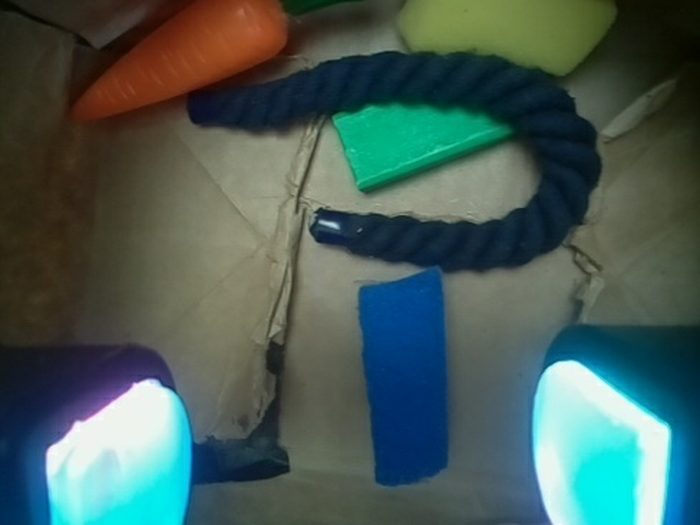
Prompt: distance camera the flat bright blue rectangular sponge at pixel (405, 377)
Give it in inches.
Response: about 6.2 inches

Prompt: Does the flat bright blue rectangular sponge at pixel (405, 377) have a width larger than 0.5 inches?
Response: yes

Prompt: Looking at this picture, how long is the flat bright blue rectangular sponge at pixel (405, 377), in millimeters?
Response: about 69 millimeters

